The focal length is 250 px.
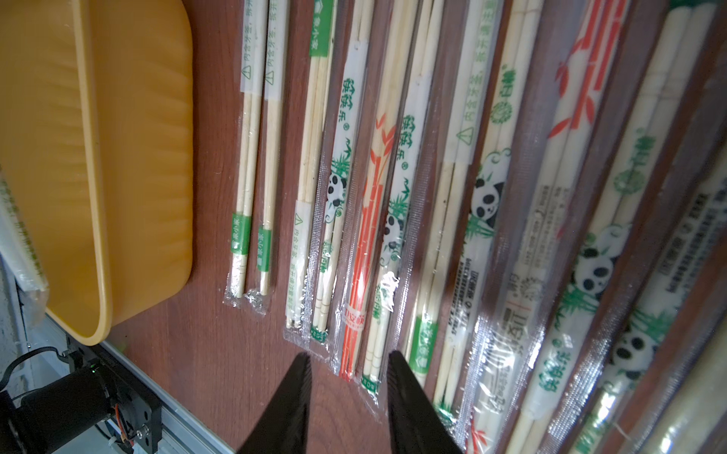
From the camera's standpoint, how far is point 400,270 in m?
0.129

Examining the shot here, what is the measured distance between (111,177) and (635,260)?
0.786ft

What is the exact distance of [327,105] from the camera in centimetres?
13.8

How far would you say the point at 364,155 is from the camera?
0.130m

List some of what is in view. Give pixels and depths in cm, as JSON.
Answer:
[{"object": "orange bamboo-print sleeve", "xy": [364, 220], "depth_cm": 13.3}, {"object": "panda-print sleeve", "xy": [392, 220], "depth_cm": 12.7}]

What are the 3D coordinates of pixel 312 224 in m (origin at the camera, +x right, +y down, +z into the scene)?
(-0.025, 0.000, 0.151)

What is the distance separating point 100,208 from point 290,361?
139mm

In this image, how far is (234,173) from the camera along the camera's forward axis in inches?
6.76

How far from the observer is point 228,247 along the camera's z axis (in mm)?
187

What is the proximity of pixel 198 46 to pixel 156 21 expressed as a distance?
0.090 feet

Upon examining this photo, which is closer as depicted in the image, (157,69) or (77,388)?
(157,69)

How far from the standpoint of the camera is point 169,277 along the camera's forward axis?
188 mm

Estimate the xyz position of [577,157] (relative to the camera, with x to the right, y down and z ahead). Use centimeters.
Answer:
(8.2, -2.3, 9.3)

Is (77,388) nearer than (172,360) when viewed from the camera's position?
No

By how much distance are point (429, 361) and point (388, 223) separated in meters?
0.069

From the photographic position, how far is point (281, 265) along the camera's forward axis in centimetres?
16.9

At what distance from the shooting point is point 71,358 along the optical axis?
0.327 metres

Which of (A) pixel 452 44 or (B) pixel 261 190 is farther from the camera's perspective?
(B) pixel 261 190
